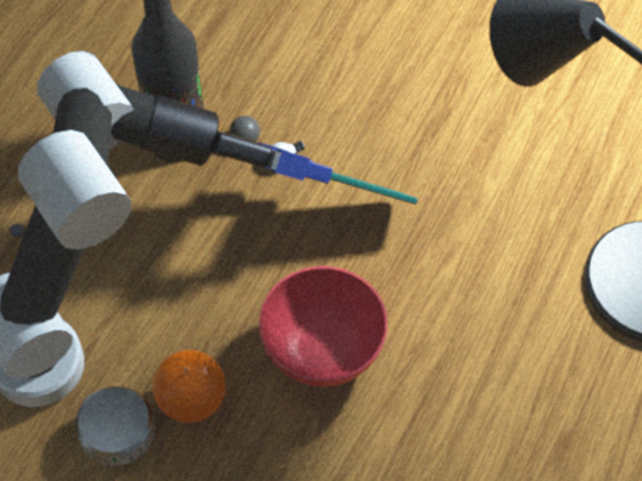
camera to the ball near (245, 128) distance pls Approximately 5.2 feet.
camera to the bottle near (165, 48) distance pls Approximately 4.7 feet.
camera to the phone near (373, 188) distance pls Approximately 4.8 feet.
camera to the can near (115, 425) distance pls Approximately 4.5 feet.
